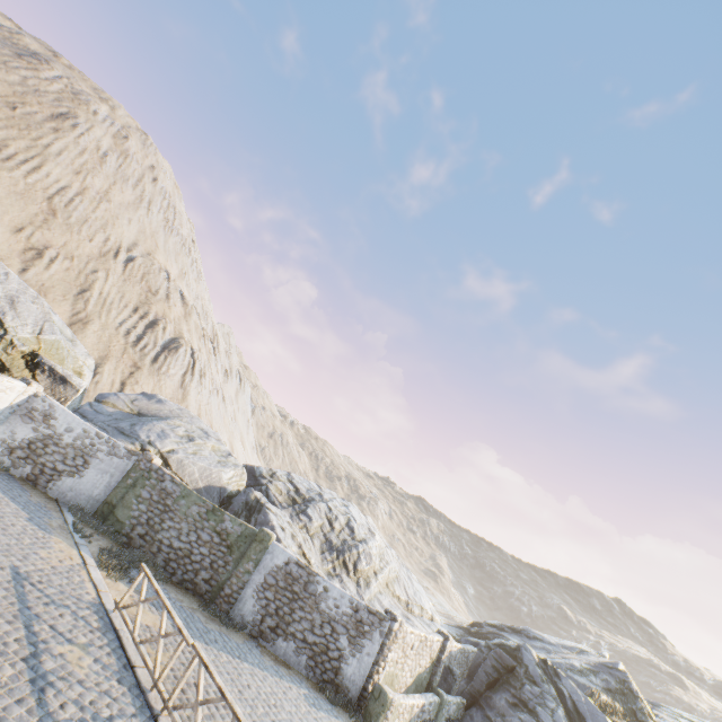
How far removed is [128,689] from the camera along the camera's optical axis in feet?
25.0

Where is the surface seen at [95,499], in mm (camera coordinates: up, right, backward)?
(-5814, -11177, -15188)

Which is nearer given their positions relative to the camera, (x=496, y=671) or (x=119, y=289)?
(x=496, y=671)

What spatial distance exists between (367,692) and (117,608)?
9065 millimetres

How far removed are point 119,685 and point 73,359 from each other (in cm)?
1872

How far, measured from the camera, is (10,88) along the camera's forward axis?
45188 mm

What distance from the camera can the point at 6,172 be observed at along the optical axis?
3794 centimetres

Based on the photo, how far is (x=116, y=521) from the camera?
1484 cm

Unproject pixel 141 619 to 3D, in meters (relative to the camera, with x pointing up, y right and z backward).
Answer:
(-7.40, -6.27, -10.31)

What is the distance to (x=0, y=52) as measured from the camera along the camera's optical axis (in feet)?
157

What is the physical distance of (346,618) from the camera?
13789 millimetres

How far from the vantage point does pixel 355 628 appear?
13.7m

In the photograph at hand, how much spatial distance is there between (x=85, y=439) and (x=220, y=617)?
9.44 metres

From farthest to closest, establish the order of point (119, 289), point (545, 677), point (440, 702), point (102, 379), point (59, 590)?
point (119, 289) → point (102, 379) → point (545, 677) → point (440, 702) → point (59, 590)

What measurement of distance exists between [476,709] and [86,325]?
43612 mm

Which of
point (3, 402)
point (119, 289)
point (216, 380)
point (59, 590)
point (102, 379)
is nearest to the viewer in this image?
point (59, 590)

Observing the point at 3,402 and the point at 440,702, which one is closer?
the point at 3,402

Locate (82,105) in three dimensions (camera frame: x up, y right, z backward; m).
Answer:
(39.93, -43.45, -56.41)

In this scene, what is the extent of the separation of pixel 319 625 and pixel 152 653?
6.37 m

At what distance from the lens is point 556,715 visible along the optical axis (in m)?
16.3

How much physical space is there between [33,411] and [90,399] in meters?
18.5

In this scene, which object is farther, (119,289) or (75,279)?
(119,289)

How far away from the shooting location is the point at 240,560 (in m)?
14.4
